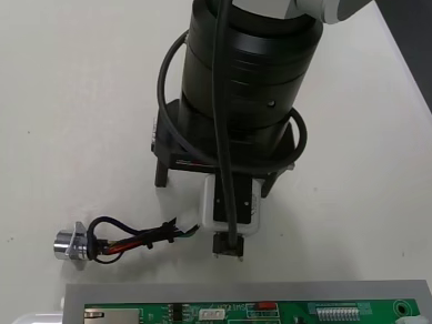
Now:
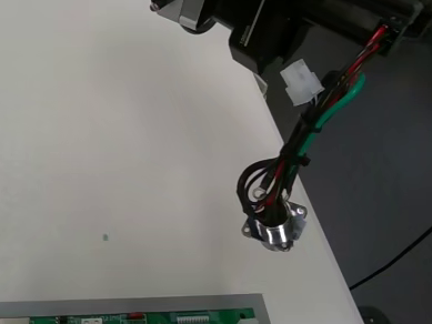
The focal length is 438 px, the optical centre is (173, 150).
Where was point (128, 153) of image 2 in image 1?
hidden
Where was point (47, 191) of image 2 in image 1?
[140, 138]
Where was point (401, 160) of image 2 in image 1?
out of view
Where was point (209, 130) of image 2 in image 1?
[320, 64]
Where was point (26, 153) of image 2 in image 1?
[116, 97]
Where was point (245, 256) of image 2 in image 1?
[370, 214]
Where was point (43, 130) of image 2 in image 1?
[133, 70]
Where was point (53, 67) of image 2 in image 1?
out of view
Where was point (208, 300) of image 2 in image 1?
[355, 287]
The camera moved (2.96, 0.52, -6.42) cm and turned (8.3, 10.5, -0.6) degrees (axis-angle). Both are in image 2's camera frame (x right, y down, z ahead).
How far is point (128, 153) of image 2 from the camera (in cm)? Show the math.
In image 1: hidden, so can't triangulate
Estimated depth ≈ 59.1 cm
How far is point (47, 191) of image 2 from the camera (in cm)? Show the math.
In image 1: (140, 138)
Lens distortion: small
Corrected for the turn = (140, 138) rotated by (-8.3, -10.5, 0.6) degrees = (56, 202)
Parallax in y = 202 - 191 = 11 px
Pixels from centre = 202 - 150 = 52 px
Depth = (focal length * move down - pixels from centre * move ahead) / parallax = (438 * 0.52 - 52 * (-6.42)) / 11 = (227.76 - (-333.84)) / 11 = 561.6 / 11 = 51.1 cm
